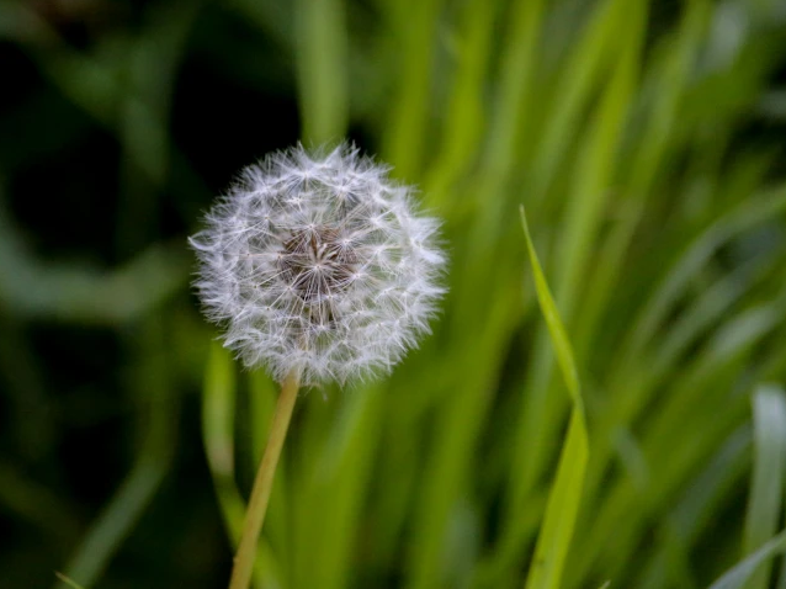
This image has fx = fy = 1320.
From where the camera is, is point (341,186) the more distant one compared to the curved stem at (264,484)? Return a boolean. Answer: True
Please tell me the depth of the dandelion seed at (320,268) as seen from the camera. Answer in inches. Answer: Somewhere near 8.4in.
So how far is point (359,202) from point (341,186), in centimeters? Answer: They're about 0.4cm apart.
